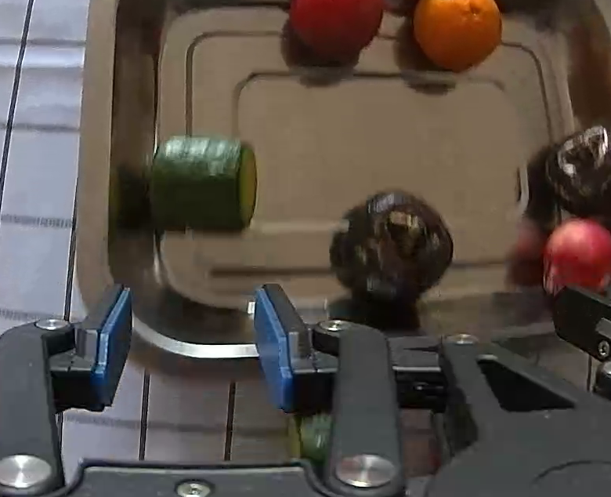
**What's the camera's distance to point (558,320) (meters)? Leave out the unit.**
0.195

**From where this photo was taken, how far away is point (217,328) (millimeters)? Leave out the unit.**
235

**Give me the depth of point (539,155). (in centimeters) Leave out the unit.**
27.4

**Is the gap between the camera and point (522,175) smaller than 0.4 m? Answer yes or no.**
Yes.

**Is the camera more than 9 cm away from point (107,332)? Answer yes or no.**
Yes.

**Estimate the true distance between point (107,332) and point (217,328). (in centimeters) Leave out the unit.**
12.3

